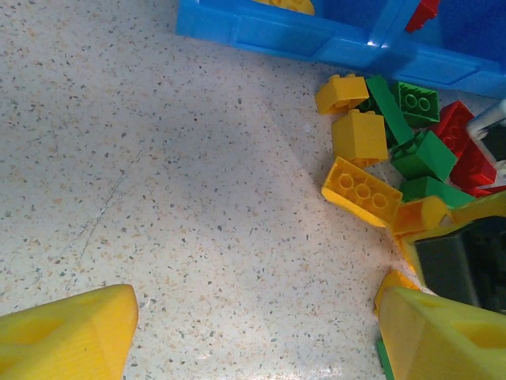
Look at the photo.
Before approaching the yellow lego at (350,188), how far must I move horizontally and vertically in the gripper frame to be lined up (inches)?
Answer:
Right by 2.9 in, down by 1.5 in.
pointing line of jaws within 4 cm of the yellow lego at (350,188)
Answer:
Nope.
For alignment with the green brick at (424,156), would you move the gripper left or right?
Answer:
Right.
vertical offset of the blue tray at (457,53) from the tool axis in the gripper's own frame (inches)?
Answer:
Up by 2.3 in.
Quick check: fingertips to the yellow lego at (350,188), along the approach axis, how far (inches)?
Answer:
About 6.1 in.
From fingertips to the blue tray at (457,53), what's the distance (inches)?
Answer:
About 11.5 in.
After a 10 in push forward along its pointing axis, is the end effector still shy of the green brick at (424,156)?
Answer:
Nope.
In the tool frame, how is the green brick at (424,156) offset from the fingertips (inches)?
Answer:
Right by 5.7 in, down by 0.9 in, forward by 7.3 in.
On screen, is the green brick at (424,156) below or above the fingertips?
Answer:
Above.
